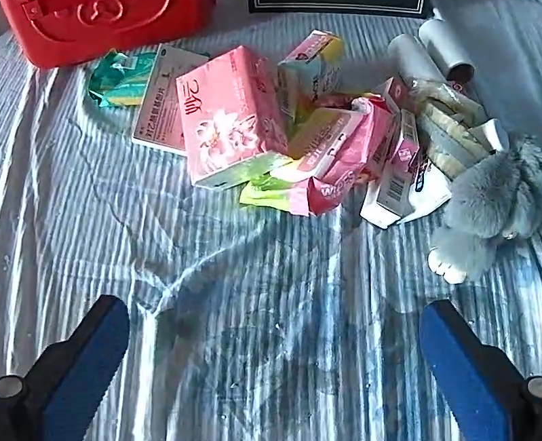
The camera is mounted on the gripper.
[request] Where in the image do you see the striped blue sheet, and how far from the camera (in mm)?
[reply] [273, 409], 314 millimetres
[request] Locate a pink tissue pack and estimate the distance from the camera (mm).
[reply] [235, 117], 364 millimetres
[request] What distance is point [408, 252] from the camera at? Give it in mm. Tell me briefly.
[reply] Somewhere near 375 millimetres.
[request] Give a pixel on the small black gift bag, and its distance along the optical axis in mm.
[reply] I can't answer that: there isn't a small black gift bag in the photo.
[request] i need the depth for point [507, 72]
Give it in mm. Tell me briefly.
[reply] Point [507, 72] sits about 492 millimetres away.
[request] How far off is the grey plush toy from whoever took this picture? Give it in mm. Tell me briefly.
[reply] 311 millimetres.
